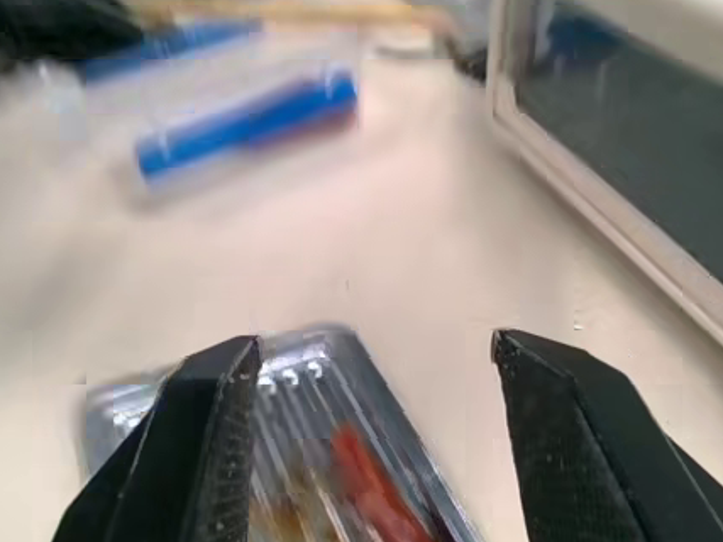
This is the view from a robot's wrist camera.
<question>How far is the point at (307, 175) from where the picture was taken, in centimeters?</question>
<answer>45.8 centimeters</answer>
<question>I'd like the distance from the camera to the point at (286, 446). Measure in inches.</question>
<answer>11.3 inches</answer>
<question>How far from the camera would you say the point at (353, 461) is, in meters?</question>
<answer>0.280 meters</answer>
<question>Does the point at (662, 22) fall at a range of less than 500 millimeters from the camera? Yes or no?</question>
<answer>yes</answer>
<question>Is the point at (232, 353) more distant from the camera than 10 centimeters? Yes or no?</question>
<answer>no</answer>
